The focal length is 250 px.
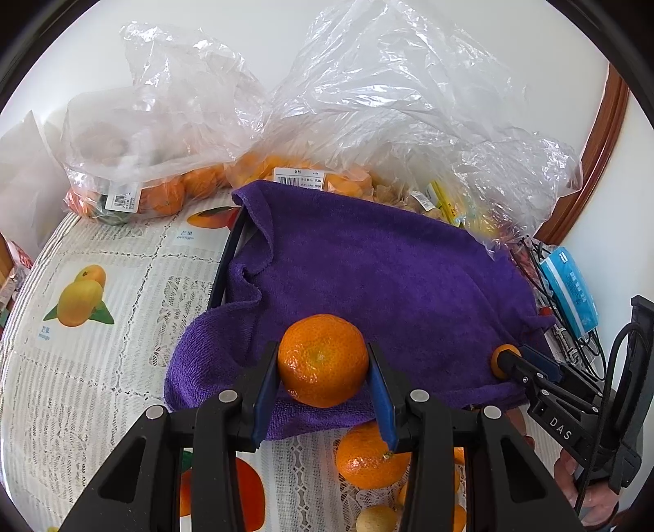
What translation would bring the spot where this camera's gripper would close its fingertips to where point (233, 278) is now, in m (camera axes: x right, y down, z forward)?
(-0.060, -0.039, 0.031)

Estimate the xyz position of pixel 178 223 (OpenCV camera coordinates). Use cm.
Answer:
(-14.6, -6.1, 21.8)

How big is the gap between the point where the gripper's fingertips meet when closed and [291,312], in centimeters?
5.8

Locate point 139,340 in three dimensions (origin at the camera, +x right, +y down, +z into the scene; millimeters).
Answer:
(-130, 40, 140)

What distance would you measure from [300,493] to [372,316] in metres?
0.14

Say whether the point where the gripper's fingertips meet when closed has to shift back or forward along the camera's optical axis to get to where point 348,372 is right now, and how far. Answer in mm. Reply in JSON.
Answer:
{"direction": "back", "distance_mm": 38}

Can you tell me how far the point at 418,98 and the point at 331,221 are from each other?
17.2 centimetres

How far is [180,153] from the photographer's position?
0.14m

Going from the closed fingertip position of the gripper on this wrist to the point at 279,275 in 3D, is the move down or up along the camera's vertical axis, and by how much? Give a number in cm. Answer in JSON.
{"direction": "up", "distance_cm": 4.1}

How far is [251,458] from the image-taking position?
117mm

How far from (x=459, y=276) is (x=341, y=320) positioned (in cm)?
21.8

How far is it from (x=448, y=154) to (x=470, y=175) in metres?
0.03

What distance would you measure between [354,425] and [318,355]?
5.9cm

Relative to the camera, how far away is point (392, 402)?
7.1 cm

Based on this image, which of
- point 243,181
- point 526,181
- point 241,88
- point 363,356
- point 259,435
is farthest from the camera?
point 243,181

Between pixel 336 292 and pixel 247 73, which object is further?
pixel 336 292

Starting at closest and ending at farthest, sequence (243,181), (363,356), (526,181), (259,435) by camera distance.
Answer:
(259,435) < (363,356) < (526,181) < (243,181)

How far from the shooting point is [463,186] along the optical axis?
22.6 centimetres

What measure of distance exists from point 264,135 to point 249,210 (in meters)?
0.08

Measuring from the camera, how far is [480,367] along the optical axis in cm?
18.9

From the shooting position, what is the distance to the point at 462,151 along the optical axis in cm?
19.9

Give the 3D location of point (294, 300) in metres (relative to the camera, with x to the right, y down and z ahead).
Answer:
(-0.021, 0.012, 0.190)

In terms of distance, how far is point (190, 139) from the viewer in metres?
0.14

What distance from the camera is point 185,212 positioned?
23.2cm

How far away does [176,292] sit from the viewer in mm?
172

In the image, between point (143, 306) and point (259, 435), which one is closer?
point (259, 435)
